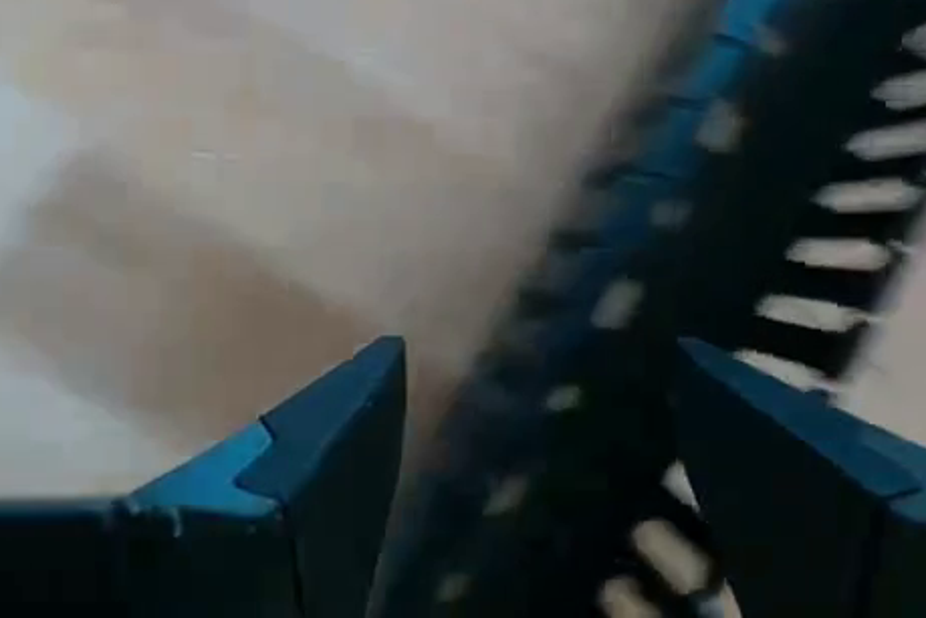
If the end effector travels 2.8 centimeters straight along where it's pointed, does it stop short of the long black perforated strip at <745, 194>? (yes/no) yes
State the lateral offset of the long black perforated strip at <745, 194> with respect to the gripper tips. 4.6 centimeters right
